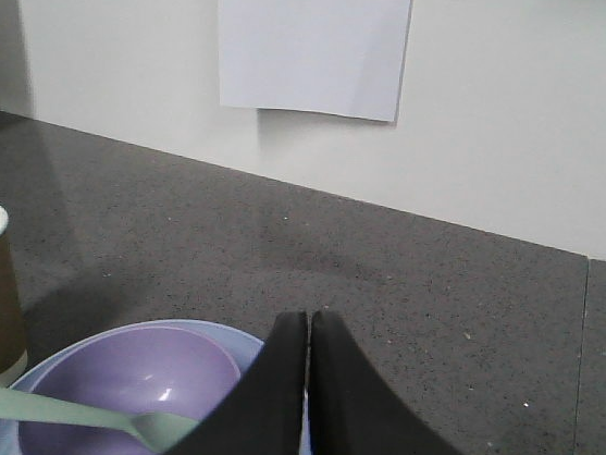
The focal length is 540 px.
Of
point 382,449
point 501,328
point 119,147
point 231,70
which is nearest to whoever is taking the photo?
point 382,449

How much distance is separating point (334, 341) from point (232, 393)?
2.5 cm

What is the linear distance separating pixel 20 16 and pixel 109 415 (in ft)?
2.398

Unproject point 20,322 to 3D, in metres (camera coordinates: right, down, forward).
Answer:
(-0.227, 0.077, 0.445)

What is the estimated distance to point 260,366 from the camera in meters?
0.092

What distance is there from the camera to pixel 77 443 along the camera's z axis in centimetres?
37.6

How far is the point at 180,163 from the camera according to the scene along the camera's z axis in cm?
82.0

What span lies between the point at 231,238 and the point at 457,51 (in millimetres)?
328

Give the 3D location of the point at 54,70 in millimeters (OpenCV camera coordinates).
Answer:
(-393, -250, 870)

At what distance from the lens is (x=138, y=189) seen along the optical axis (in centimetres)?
74.5

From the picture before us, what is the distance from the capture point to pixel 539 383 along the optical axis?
0.454 m

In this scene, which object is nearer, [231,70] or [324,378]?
[324,378]

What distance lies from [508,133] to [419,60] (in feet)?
0.418

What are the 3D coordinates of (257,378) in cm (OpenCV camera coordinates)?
(-0.7, 2.4, 8.8)

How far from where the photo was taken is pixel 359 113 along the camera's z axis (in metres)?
0.654

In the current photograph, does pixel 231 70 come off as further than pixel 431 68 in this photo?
Yes

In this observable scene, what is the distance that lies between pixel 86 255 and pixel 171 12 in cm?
34.3

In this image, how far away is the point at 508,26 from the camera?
0.546 metres

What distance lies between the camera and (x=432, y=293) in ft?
1.823

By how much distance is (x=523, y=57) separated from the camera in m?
0.552

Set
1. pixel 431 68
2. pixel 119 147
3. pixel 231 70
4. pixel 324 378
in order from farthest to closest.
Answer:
pixel 119 147
pixel 231 70
pixel 431 68
pixel 324 378

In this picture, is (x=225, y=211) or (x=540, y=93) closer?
(x=540, y=93)

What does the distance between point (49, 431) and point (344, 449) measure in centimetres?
35.4
